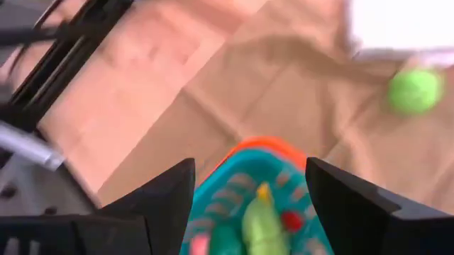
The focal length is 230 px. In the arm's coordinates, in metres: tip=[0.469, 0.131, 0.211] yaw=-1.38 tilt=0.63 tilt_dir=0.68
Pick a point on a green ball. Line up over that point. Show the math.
Green ball: pixel (415, 93)
Going straight down, the gripper lands at: (283, 168)
Gap right in the picture ≈ 0.142 m
Gap up in the picture ≈ 0.083 m
Picture right, in the arm's axes = (cos(yaw), sin(yaw)) = (cos(-1.38), sin(-1.38)) = (0.190, -0.982)
Picture up, in the arm's axes = (-sin(yaw), cos(yaw)) = (0.982, 0.190)
Move = gap right · picture right + gap up · picture up = 0.142 · (0.190, -0.982) + 0.083 · (0.982, 0.190) = (0.108, -0.124) m
Target = tip + move = (0.469, 0.131) + (0.108, -0.124) = (0.577, 0.007) m
Length of the move = √(0.108² + (-0.124)²) = 0.164 m
Lined up already (within 0.02 m)? 0.164 ≥ 0.02, so no
